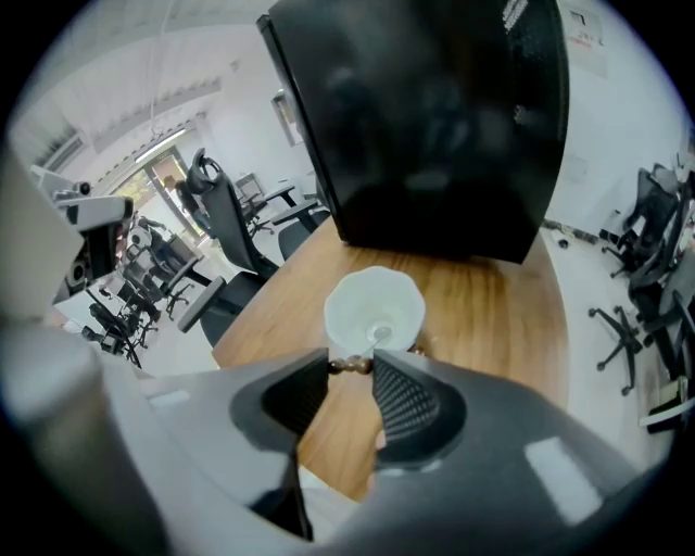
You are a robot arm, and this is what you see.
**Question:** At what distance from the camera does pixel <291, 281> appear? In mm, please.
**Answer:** 355 millimeters

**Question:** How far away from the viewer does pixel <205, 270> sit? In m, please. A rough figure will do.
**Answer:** 2.42 meters

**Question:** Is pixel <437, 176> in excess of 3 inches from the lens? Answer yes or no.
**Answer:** yes

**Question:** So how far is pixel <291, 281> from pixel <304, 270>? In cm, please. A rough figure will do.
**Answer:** 4 centimeters

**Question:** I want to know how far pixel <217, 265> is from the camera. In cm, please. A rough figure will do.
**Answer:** 238 centimeters

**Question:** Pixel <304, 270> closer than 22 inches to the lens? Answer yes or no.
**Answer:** yes

